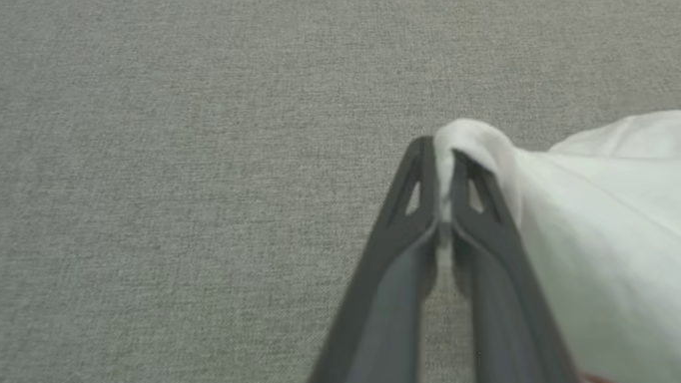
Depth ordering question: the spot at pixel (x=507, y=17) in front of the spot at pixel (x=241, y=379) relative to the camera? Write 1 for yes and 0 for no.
0
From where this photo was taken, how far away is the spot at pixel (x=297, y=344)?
about 17.6cm
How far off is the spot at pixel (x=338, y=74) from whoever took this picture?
about 23.3cm
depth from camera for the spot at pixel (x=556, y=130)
about 20.3cm
